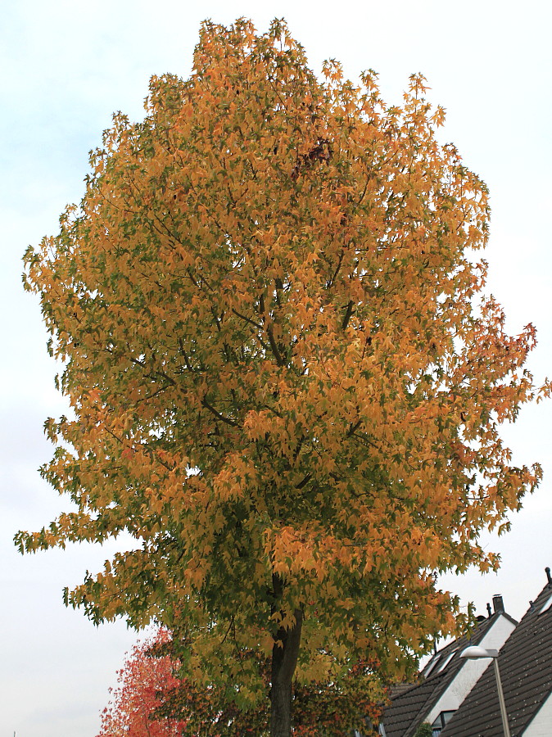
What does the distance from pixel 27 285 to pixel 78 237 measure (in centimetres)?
121

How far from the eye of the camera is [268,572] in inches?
348

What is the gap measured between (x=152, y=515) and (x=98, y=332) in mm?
2686

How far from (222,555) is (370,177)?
5939mm

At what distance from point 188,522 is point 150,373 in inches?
104

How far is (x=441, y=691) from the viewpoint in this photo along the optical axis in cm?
2720

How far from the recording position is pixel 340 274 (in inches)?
410

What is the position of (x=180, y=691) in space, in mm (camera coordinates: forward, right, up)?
(20453, -2783, -9423)

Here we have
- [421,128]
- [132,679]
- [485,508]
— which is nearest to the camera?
[485,508]

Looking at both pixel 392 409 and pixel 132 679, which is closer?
pixel 392 409

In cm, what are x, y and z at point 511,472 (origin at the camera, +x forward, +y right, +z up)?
(988, 332, -147)

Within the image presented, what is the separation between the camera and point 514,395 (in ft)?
33.5

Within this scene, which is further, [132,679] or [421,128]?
[132,679]

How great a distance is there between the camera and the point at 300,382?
26.8ft

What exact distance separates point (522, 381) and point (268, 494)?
412 centimetres

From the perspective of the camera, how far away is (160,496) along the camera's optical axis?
8289 millimetres

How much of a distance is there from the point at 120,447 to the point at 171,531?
175 cm

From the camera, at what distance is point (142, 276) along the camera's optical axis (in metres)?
10.1

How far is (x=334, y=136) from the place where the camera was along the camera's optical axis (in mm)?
11219

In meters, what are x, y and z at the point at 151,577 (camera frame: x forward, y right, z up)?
(9.56, -1.69, -2.85)

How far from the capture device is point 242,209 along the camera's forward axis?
33.1 feet

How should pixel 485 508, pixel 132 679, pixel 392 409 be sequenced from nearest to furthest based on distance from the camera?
pixel 392 409
pixel 485 508
pixel 132 679

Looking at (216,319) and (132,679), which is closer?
(216,319)
